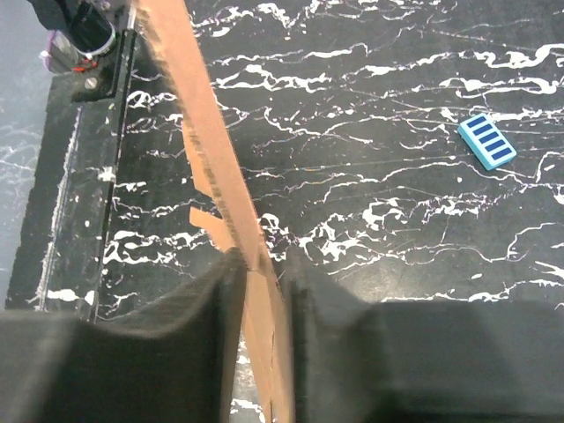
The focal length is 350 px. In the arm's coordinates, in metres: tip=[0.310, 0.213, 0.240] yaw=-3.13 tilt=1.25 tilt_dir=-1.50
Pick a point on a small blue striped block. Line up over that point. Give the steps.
Small blue striped block: at (492, 149)
Going straight down, the gripper lands at: (310, 307)
Offset right in the image ≈ 0.197 m
Offset up in the image ≈ 0.152 m
Image right, in the arm's axes = (cos(yaw), sin(yaw)) = (cos(-3.13), sin(-3.13)) = (-1.000, -0.012)
Image up, in the arm's axes = (-sin(yaw), cos(yaw)) = (0.012, -1.000)
Move = offset right × image right + offset up × image up = 0.197 × (-1.000, -0.012) + 0.152 × (0.012, -1.000) = (-0.195, -0.154) m
Goal = tip + move = (0.310, 0.213) + (-0.195, -0.154) = (0.115, 0.059) m
Length of the move = √((-0.195)² + (-0.154)²) = 0.248 m
Already lined up (within 0.02 m)? 0.248 ≥ 0.02, so no
